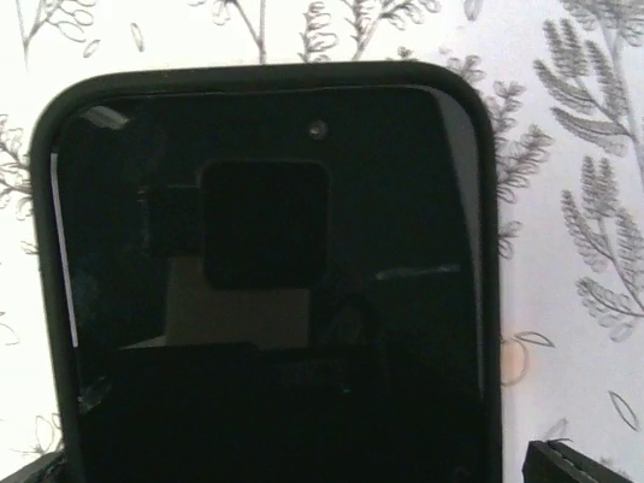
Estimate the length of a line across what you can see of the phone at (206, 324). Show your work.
True size ~ 8.6 cm
Edge pixels: (48, 329), (499, 317)
Size in pixels = sqrt((499 - 48)**2 + (329 - 317)**2) = 451 px
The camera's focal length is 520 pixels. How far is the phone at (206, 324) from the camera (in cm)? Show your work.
Depth = focal length * true size / size in pixels = 520 * 8.6 / 451 = 9.9 cm
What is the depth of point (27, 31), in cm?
8.6
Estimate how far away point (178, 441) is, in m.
0.10
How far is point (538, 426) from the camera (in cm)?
10.8
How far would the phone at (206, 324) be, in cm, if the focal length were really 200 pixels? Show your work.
Depth = focal length * true size / size in pixels = 200 * 8.6 / 451 = 3.8 cm
